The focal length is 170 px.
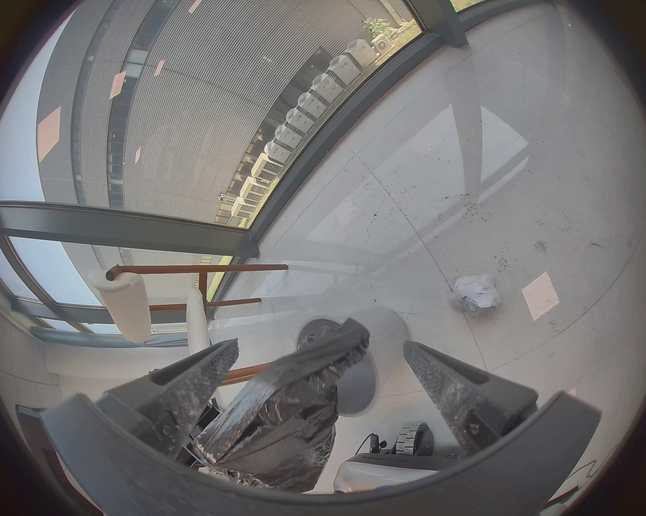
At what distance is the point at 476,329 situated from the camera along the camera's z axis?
0.315 meters

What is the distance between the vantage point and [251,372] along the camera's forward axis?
1.488 ft

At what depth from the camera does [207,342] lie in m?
0.415
